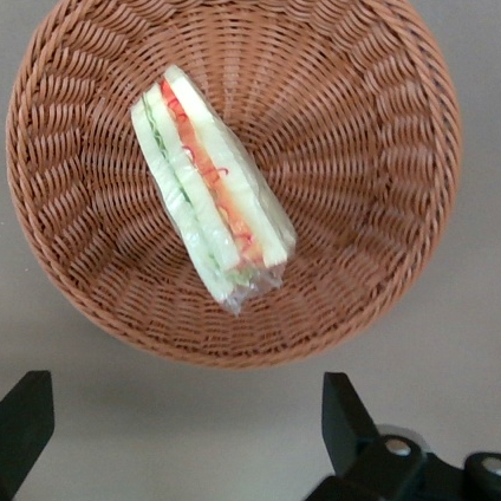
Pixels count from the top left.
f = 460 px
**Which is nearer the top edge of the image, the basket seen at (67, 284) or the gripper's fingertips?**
the basket seen at (67, 284)

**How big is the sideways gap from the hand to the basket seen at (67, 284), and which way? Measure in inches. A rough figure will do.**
4 in to the left

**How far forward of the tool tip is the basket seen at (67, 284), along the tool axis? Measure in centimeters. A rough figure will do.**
16 cm

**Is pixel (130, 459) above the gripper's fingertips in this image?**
no

